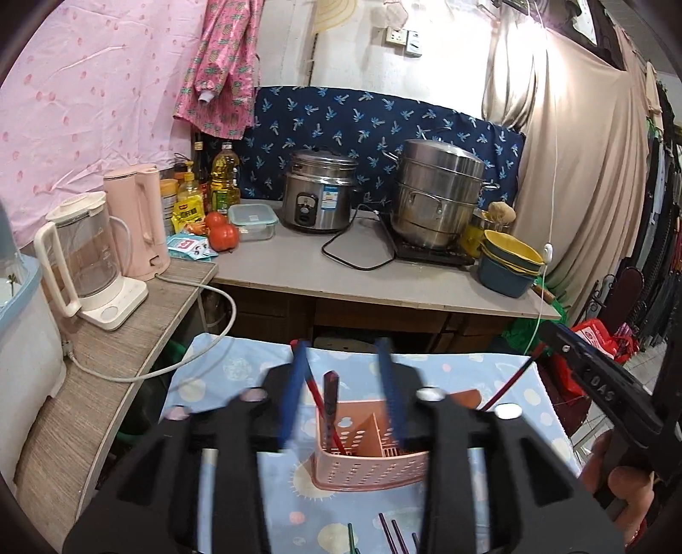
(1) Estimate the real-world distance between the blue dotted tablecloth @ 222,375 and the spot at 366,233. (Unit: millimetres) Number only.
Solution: 710
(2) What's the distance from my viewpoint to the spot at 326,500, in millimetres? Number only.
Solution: 242
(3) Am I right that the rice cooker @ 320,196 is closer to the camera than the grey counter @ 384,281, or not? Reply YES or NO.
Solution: NO.
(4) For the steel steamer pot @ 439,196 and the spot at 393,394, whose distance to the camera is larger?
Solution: steel steamer pot @ 439,196
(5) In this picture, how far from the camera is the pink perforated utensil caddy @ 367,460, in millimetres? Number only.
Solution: 191
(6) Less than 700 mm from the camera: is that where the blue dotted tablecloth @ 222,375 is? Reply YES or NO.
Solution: YES.
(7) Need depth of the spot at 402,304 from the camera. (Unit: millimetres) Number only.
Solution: 612
